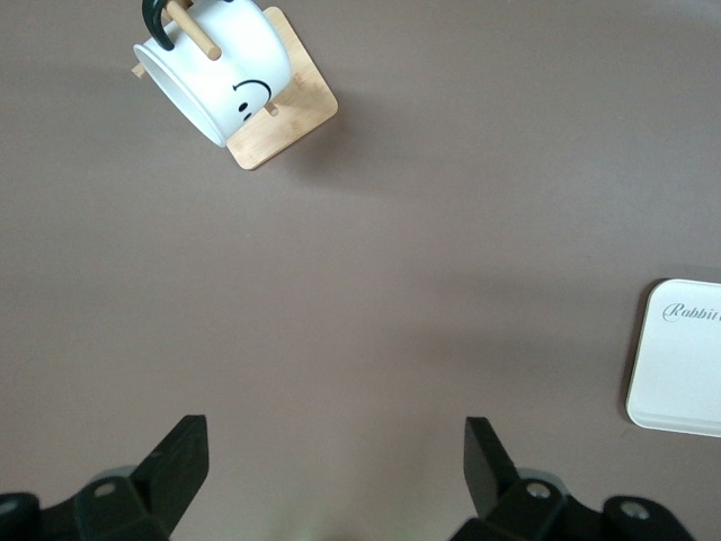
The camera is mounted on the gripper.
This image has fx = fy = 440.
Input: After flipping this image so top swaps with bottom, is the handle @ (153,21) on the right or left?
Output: left
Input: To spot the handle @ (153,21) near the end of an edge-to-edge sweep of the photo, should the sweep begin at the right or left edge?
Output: right
